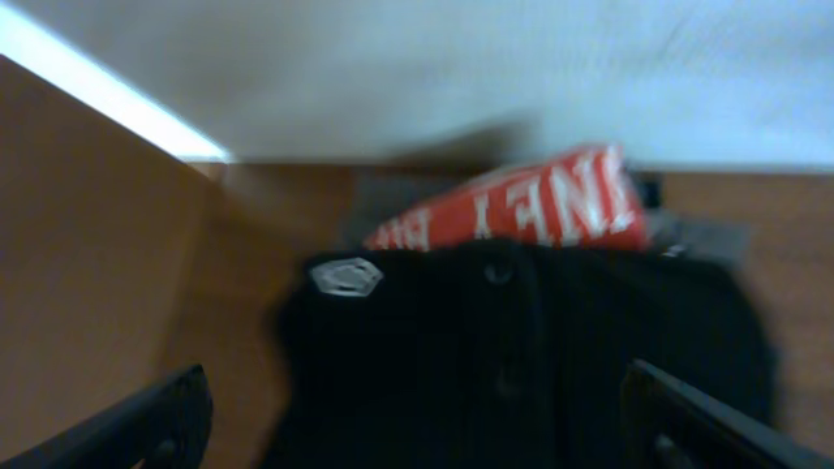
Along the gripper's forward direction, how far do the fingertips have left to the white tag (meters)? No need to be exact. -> 0.09 m
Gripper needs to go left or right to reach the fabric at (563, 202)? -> Right
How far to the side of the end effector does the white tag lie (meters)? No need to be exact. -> 0.03 m to the left
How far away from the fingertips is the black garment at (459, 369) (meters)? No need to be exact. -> 0.07 m
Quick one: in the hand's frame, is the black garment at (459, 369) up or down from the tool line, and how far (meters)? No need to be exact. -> 0.05 m down
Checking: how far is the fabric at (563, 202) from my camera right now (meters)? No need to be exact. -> 0.21 m
